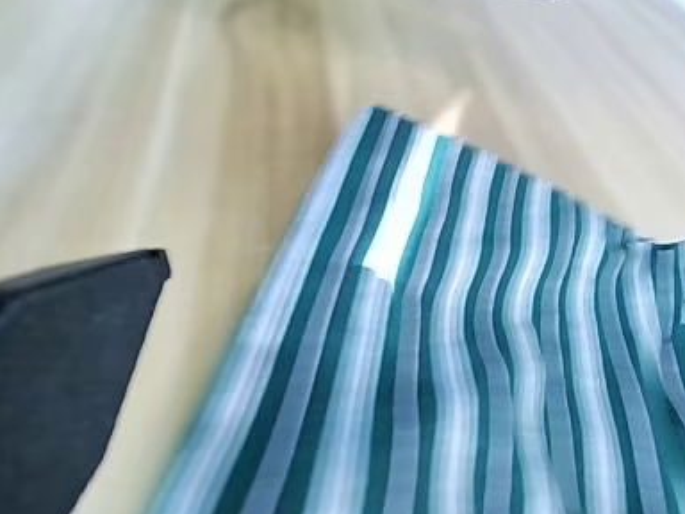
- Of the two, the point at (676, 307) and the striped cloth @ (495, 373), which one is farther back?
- I think the point at (676, 307).
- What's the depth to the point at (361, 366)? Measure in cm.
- The point at (361, 366) sits about 20.0 centimeters away.
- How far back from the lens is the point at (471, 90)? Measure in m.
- The depth is 0.382 meters.
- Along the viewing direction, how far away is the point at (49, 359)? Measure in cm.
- Roughly 6.8 centimeters from the viewpoint.
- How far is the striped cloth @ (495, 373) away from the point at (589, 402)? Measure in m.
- roughly 0.046 meters
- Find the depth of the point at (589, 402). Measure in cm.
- Estimated at 22.6 centimeters.
